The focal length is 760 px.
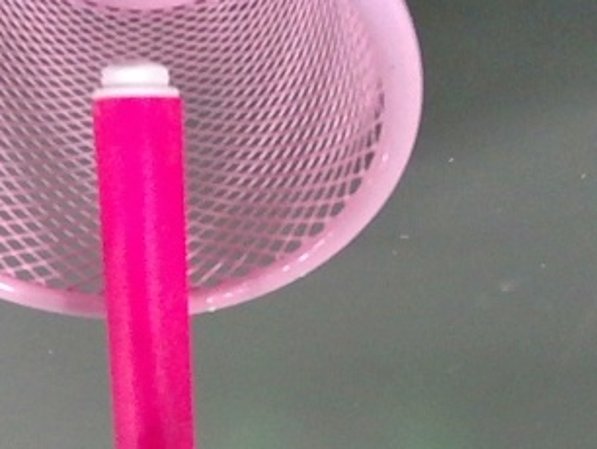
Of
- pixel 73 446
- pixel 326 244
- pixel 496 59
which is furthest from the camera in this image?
pixel 73 446

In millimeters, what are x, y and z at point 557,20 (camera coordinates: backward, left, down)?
(-227, -71, -56)

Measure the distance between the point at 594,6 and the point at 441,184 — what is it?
7.3cm

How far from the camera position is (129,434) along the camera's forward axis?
0.130 metres

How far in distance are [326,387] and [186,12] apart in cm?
22.9

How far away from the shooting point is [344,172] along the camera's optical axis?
0.440ft

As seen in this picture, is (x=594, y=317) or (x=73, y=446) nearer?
(x=594, y=317)

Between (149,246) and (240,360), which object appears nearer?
(149,246)

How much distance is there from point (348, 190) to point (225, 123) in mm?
48

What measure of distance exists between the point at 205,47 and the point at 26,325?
0.580ft

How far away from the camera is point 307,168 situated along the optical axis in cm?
14.5

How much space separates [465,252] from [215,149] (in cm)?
16.2

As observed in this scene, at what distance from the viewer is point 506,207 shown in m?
0.285

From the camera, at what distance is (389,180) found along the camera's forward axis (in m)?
0.125

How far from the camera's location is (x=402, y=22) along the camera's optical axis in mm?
105

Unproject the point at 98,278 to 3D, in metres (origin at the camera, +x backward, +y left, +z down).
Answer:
(-0.143, 0.039, 0.010)

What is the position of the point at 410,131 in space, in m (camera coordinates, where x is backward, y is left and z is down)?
(-0.118, -0.016, -0.013)

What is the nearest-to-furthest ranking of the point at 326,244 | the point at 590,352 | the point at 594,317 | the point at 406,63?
the point at 406,63
the point at 326,244
the point at 594,317
the point at 590,352

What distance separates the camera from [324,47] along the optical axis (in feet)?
0.497

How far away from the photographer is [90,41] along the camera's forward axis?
0.187 meters

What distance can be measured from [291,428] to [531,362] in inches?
5.07

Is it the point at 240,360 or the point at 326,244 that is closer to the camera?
the point at 326,244

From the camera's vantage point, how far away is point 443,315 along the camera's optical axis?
336 millimetres
